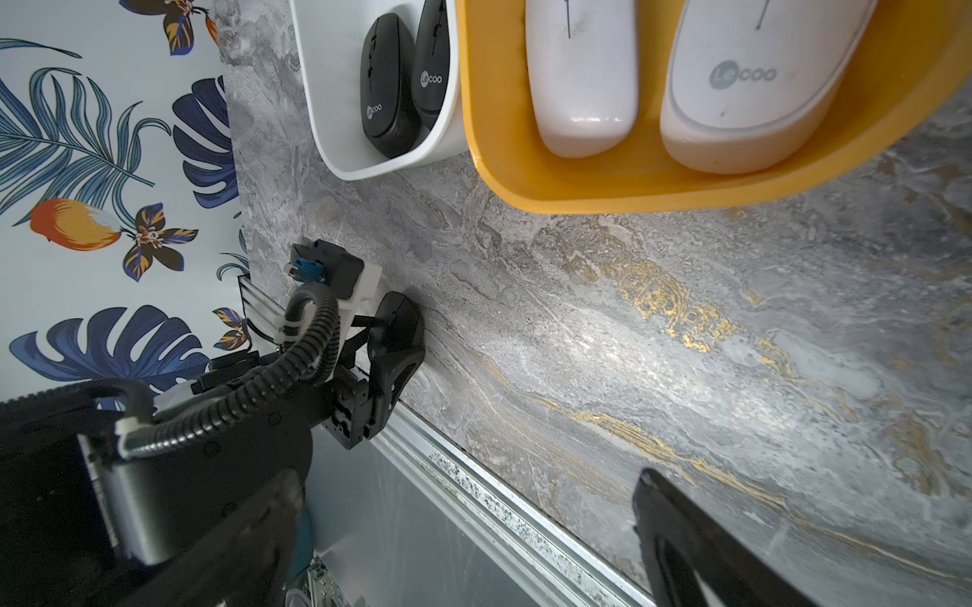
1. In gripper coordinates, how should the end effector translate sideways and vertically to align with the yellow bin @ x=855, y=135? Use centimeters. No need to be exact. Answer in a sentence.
The gripper should go 11 centimetres to the right and 8 centimetres up.
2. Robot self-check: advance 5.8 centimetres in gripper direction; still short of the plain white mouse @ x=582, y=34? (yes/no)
Yes
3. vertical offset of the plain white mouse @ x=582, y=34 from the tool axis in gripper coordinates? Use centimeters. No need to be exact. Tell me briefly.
Move 12 centimetres up.
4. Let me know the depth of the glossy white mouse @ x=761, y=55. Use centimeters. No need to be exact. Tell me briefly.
Looks like 12 centimetres.
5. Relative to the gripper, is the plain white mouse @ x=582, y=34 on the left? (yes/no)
No
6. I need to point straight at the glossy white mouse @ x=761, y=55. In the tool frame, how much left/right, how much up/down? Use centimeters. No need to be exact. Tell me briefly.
It's 10 centimetres to the right and 11 centimetres up.
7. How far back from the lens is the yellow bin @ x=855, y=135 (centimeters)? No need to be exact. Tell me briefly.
Depth: 9 centimetres.
